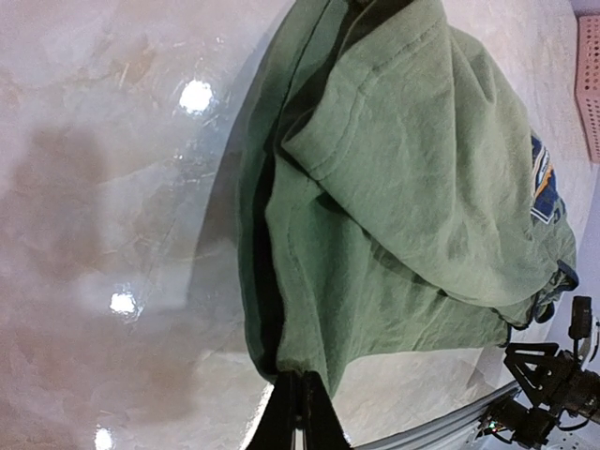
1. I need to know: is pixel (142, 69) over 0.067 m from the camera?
Yes
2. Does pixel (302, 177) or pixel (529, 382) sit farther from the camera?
Pixel (529, 382)
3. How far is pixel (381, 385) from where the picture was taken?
0.240 m
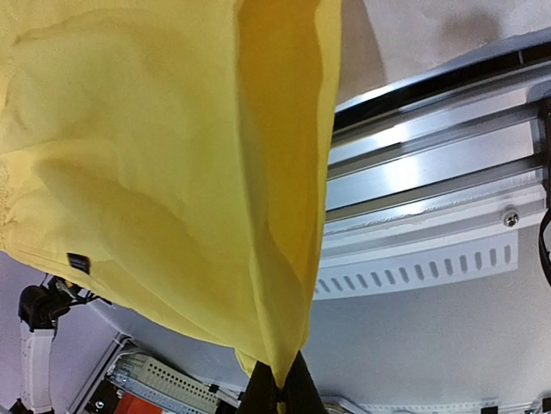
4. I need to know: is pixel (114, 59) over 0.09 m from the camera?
Yes
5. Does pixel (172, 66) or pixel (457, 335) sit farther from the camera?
Pixel (457, 335)
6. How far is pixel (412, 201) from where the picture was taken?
0.159 m
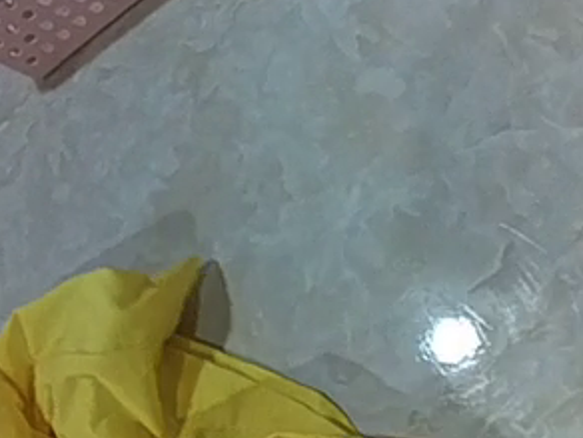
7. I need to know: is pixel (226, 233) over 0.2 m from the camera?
Yes
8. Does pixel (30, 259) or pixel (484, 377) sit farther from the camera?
Pixel (30, 259)
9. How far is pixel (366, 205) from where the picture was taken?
0.305 m
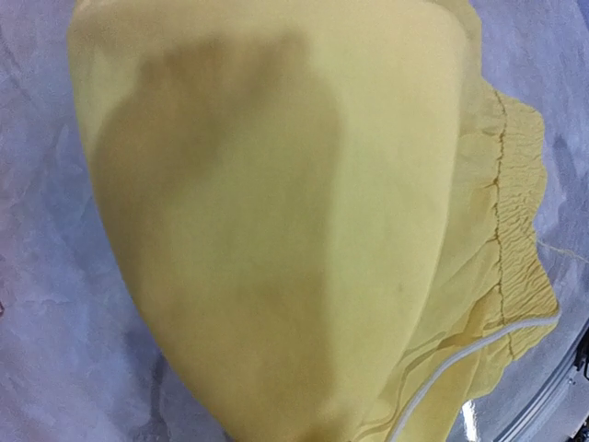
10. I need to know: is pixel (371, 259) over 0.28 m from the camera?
No
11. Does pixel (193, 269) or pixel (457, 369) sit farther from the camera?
Pixel (457, 369)
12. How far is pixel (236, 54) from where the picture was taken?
0.139 m
